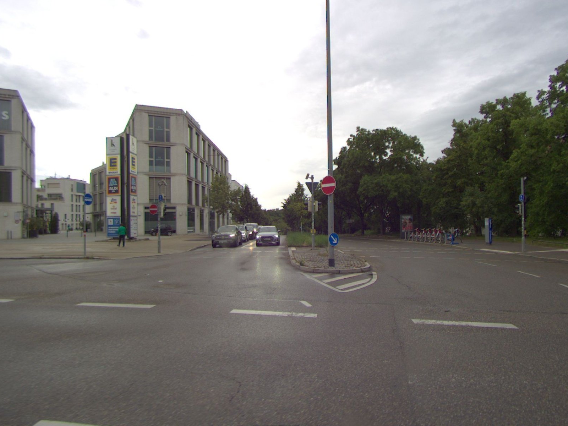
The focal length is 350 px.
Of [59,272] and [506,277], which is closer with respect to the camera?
[506,277]

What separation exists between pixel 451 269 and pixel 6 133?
4768 cm

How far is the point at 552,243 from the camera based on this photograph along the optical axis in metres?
21.7

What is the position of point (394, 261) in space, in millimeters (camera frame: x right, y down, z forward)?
(4169, 1737, 13208)

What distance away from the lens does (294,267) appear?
11264mm

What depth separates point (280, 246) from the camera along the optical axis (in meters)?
21.3

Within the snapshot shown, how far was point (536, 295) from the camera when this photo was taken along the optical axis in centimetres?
731

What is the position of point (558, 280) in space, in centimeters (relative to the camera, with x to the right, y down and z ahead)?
(726, 173, 933)

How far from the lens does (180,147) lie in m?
47.6

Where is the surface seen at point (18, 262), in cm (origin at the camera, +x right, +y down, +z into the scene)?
(-1051, 190, 1368)

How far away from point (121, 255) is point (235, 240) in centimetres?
1005

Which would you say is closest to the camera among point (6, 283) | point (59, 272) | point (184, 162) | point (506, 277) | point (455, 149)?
point (6, 283)

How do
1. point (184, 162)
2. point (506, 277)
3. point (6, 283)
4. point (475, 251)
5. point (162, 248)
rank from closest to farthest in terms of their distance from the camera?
point (6, 283), point (506, 277), point (475, 251), point (162, 248), point (184, 162)

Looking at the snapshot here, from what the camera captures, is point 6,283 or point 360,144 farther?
point 360,144

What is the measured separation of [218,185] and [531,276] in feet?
123

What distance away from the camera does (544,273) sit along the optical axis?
430 inches

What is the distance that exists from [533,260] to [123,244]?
2418cm

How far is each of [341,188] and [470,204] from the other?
21758 mm

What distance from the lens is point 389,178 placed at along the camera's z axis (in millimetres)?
39044

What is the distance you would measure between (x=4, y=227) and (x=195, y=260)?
3810 centimetres

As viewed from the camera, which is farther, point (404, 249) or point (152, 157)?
point (152, 157)

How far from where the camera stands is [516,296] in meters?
7.19

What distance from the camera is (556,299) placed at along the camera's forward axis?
7.05m
